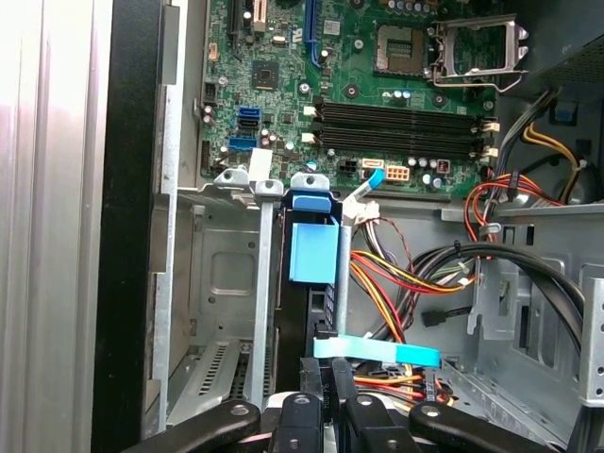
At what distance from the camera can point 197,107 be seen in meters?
0.287

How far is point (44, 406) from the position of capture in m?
0.314

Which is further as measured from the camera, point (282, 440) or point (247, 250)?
point (247, 250)

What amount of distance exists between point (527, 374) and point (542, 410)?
0.024m

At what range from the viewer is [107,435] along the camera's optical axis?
0.145m

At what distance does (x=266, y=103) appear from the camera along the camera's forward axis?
302 millimetres

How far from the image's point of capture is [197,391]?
21.2 cm

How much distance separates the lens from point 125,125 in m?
0.143

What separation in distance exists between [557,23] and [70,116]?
0.381 meters

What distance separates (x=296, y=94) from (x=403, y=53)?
0.096 metres

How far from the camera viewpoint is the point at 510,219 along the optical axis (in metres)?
0.287

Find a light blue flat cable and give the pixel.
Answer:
(377, 352)

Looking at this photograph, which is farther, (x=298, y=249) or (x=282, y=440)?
(x=298, y=249)

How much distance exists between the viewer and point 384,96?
30.9 cm

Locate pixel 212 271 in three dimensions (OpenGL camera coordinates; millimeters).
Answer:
(-75, -34, -316)

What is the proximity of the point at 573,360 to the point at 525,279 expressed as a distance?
0.119 meters

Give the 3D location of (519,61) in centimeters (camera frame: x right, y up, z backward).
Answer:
(17.2, 13.4, -29.2)

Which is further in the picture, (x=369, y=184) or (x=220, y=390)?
(x=369, y=184)
